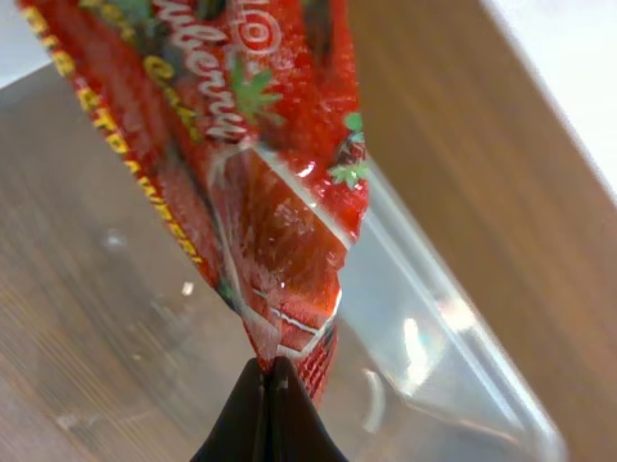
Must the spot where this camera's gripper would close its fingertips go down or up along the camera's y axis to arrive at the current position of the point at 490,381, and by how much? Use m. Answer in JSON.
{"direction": "down", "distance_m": 0.041}

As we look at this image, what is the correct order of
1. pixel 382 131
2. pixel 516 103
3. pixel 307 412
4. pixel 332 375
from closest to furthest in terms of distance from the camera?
pixel 307 412 < pixel 332 375 < pixel 382 131 < pixel 516 103

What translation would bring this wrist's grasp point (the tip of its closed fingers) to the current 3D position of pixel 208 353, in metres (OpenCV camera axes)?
(-0.050, 0.039, 0.149)

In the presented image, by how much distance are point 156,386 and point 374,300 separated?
13.6 centimetres

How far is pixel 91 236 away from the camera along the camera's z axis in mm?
224

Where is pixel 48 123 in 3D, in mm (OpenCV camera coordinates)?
(-147, -61, 223)

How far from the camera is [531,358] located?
1.179 ft

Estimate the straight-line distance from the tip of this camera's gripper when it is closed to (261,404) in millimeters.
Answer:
25

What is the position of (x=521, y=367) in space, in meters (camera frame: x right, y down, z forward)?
(0.173, 0.112, 0.353)

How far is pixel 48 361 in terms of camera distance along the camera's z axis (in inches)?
8.15

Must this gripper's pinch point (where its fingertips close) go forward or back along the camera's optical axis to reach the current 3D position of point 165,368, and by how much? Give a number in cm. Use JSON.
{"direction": "forward", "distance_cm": 13.7}

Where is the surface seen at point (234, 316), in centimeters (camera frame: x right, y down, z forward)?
(-4.6, 5.3, 25.4)

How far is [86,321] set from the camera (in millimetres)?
218

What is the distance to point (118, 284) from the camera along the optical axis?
227 millimetres

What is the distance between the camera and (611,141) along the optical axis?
39.7cm

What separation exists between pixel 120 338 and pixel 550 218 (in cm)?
37.2

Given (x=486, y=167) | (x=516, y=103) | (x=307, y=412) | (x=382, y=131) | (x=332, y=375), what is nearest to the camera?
(x=307, y=412)

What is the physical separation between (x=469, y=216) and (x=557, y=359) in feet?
0.49

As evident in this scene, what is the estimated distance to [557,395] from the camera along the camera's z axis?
0.37m

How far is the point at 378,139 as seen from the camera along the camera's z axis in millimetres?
324

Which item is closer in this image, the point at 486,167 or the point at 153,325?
the point at 153,325

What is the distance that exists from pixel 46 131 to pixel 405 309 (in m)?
0.22

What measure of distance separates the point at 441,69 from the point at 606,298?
0.26 m

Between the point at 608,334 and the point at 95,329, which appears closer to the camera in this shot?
the point at 95,329

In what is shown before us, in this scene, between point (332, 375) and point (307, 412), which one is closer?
point (307, 412)

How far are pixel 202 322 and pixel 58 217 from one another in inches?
3.96

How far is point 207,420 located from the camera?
0.780 feet
